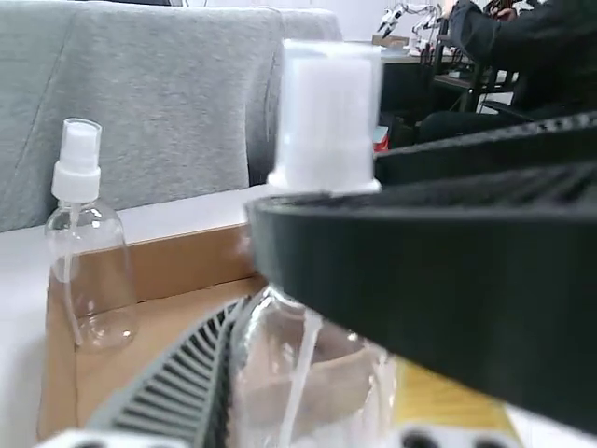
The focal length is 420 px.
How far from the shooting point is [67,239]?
24.7cm

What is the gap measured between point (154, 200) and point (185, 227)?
6.1 cm

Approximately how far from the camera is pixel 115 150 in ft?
1.332

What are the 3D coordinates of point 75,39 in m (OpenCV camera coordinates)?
(-0.184, -0.152, 0.346)

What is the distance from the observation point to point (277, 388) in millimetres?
91

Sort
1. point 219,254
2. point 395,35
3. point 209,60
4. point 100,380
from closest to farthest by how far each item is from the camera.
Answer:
point 100,380, point 219,254, point 209,60, point 395,35

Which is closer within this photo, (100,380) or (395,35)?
(100,380)

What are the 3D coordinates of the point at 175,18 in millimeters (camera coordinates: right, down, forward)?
(-112, -188, 383)

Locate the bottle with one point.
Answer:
(322, 140)

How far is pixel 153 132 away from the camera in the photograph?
1.360ft

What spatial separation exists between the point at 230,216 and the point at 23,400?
24.1cm

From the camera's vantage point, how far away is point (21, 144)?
0.365 meters

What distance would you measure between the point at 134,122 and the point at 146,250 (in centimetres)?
15.9

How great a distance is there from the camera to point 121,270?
26.7 centimetres

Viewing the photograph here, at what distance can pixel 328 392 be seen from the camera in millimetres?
91

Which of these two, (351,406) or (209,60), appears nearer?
(351,406)

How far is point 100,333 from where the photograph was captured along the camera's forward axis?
0.893ft

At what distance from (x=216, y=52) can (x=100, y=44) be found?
0.105 metres
